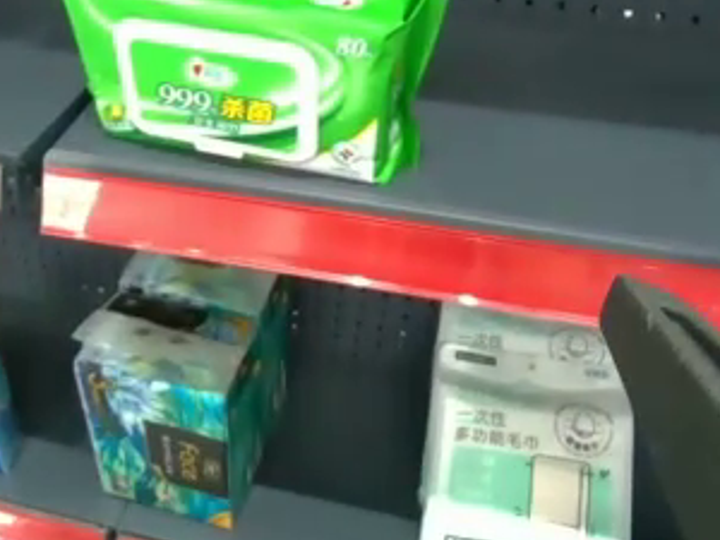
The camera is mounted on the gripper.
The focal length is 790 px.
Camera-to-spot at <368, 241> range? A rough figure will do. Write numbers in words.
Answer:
Four hundred twenty-five millimetres.
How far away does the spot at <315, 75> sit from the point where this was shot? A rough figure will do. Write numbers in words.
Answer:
Three hundred ninety-eight millimetres.
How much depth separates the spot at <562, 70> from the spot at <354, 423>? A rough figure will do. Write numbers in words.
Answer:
Two hundred two millimetres.
